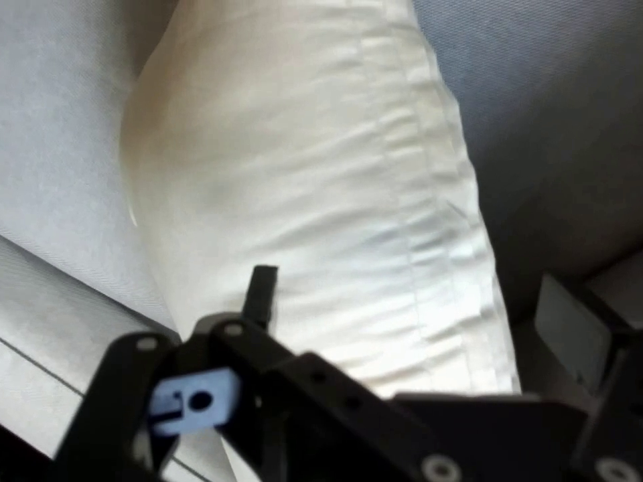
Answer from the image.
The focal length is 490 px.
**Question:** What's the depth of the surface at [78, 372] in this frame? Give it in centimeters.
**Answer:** about 52.6 centimeters

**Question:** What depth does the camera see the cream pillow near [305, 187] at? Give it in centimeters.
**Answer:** about 19.5 centimeters

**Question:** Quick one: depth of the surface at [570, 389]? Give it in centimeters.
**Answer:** about 30.2 centimeters

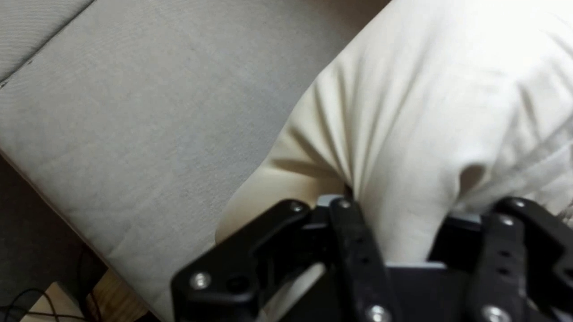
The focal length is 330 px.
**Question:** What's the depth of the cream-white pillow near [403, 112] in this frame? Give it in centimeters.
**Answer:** about 12.5 centimeters

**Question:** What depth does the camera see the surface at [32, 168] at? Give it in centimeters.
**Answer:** about 49.8 centimeters

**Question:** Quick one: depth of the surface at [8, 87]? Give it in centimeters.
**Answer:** about 52.6 centimeters

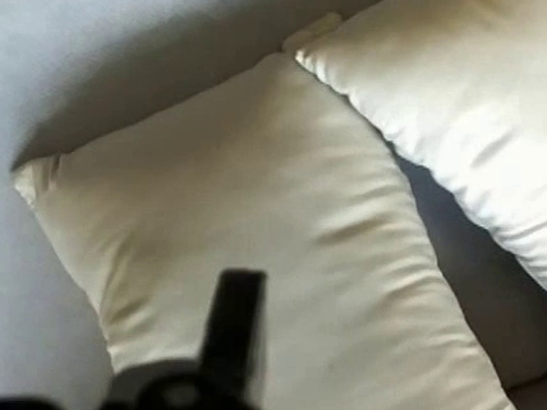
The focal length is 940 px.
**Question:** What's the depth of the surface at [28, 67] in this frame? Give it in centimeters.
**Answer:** about 69.3 centimeters

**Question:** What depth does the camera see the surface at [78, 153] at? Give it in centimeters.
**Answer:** about 67.5 centimeters

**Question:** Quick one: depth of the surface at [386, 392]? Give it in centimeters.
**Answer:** about 56.8 centimeters

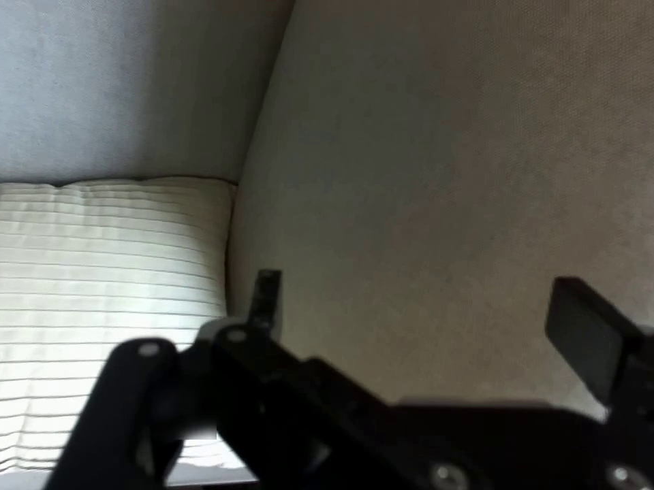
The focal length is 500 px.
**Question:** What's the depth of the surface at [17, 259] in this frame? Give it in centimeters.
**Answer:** about 38.6 centimeters

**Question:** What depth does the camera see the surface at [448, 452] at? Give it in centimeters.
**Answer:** about 7.3 centimeters

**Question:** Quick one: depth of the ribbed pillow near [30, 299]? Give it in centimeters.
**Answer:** about 37.7 centimeters

